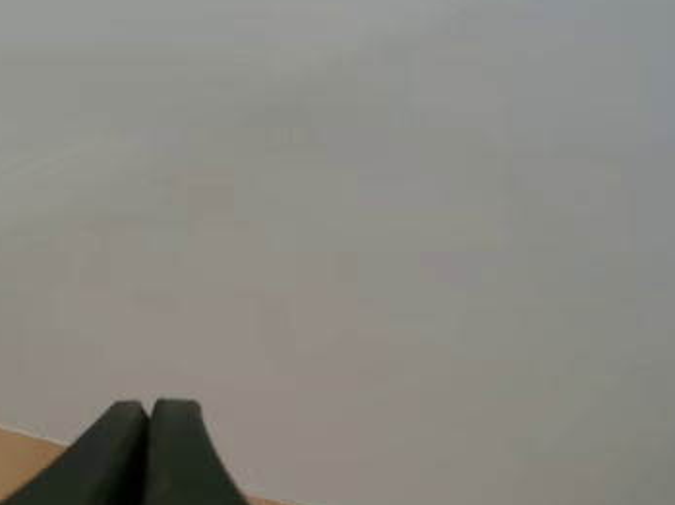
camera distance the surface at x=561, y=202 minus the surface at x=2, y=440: -9.6cm
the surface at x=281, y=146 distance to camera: 39.1cm
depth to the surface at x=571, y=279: 41.0cm
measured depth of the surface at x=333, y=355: 44.5cm
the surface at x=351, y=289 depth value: 42.5cm
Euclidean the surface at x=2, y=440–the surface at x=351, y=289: 26.4cm
